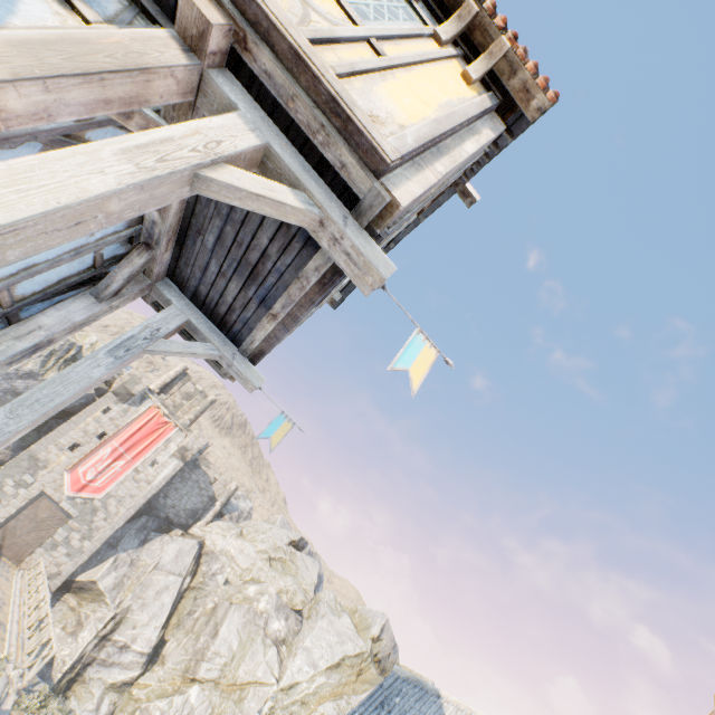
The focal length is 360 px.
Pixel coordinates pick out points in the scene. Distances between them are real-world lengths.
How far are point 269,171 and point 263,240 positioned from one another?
2.76 feet

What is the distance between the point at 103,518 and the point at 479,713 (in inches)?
1223

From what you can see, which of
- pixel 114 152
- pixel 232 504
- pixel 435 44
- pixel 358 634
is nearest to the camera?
pixel 114 152

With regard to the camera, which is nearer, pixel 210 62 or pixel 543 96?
pixel 210 62

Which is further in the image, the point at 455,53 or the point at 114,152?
the point at 455,53

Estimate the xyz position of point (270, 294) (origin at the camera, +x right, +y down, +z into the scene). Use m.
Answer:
(-0.90, -0.65, 3.70)

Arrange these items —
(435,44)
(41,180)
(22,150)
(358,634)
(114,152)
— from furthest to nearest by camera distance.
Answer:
(358,634) > (435,44) > (22,150) > (114,152) > (41,180)

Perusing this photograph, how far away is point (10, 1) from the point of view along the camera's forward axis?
192 centimetres

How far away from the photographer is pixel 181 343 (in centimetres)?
435

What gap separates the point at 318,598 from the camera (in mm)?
32719

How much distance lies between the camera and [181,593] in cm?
2969

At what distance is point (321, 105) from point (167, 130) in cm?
96

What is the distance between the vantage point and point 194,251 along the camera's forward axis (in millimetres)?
3924

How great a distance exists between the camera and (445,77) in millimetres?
3525

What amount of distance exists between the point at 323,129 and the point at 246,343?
9.06ft

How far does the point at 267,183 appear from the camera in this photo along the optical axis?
2.31 m

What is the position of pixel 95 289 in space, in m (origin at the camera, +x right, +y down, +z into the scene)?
(-2.88, -0.74, 3.93)

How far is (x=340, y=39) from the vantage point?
2543 mm

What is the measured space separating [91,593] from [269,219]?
3592 cm

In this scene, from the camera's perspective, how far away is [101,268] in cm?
398

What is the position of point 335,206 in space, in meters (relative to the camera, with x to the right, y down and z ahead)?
(-0.16, -1.08, 2.55)

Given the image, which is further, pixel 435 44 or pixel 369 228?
pixel 435 44

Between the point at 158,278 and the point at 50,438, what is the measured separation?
32.0m
